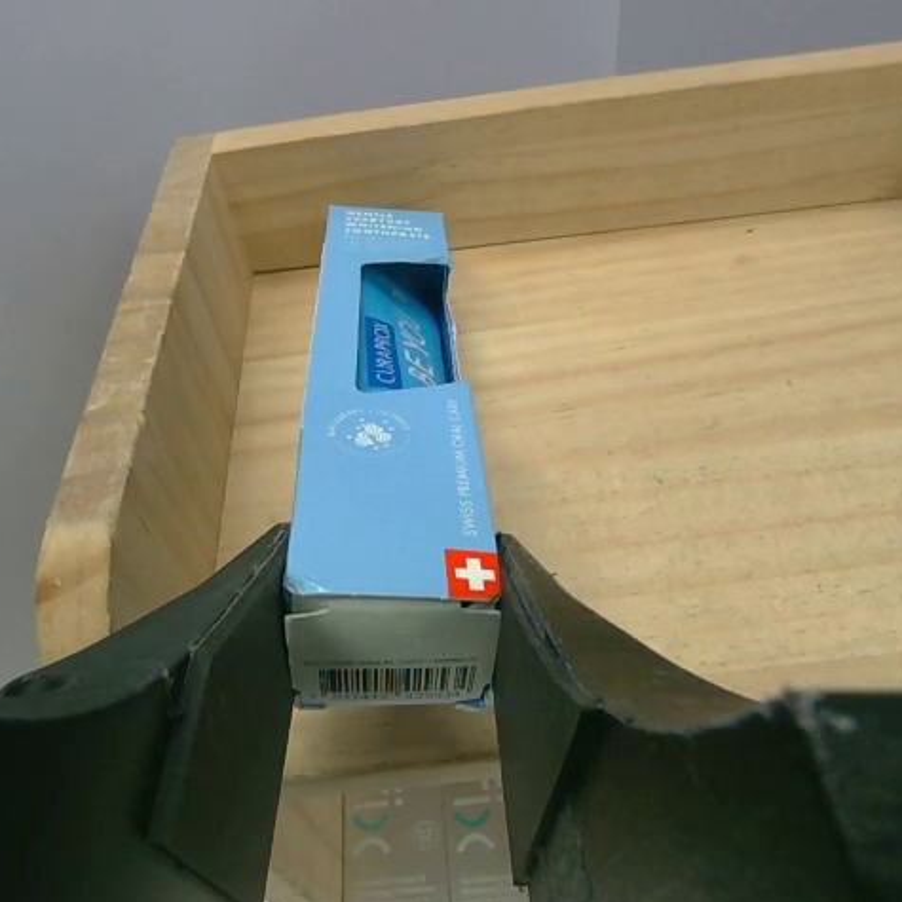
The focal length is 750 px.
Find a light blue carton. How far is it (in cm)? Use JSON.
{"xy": [394, 574], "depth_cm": 12.2}
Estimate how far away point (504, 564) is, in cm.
12.3
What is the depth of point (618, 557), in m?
0.185
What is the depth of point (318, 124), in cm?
24.6
